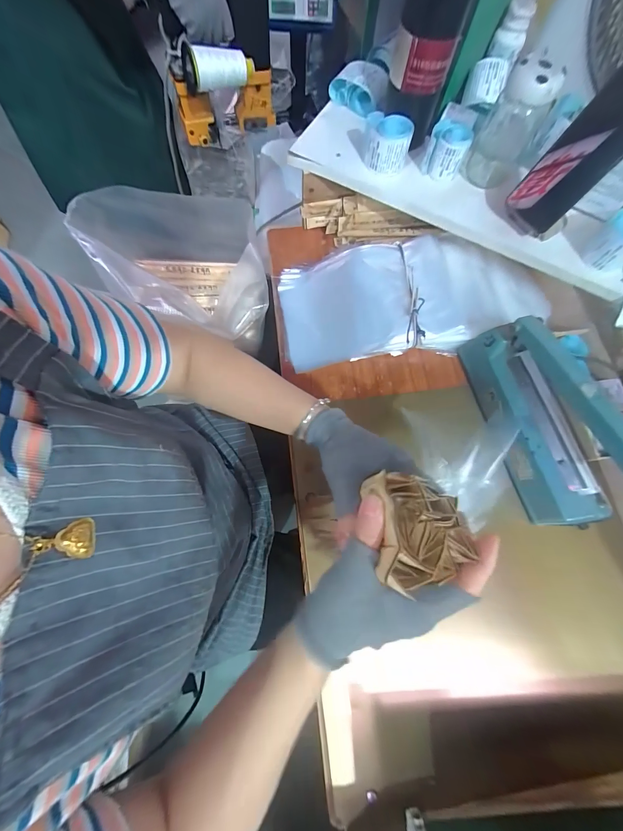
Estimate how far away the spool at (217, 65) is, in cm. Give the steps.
Endpoints: (182, 69), (254, 69)
True size ≈ 13.2 cm
Size in the image = 254 - 182 = 72 px
Focal length ≈ 300 px
Distance from the camera = focal length · true size / size in the image = 300 · 13.2 / 72 = 55.0 cm
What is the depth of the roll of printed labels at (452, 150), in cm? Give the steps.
Endpoints: (460, 122), (433, 180)
True size ≈ 10.2 cm
Size in the image = √((460 - 433)² + (180 - 122)²) = 64 px
Distance from the camera = focal length · true size / size in the image = 300 · 10.2 / 64 = 47.8 cm
